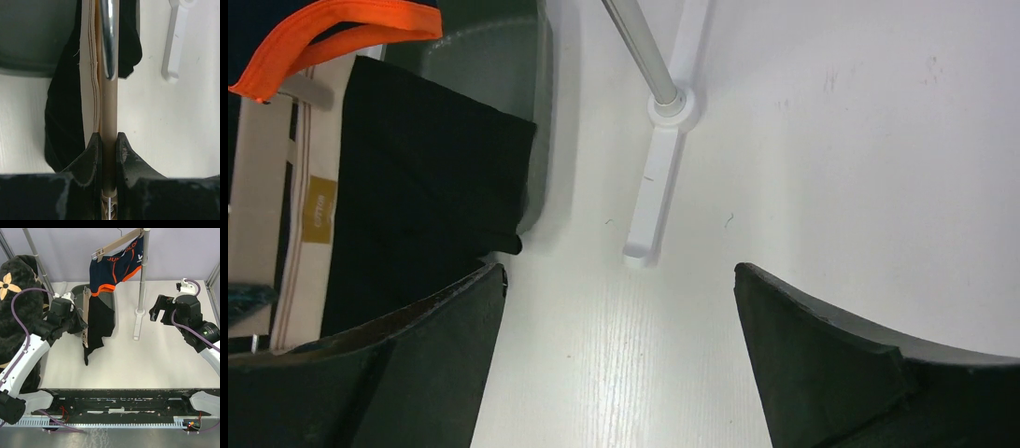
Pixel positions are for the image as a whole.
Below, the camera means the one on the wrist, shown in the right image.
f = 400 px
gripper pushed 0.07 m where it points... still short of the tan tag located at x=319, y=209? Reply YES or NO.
YES
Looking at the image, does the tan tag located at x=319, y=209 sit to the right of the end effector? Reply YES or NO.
NO
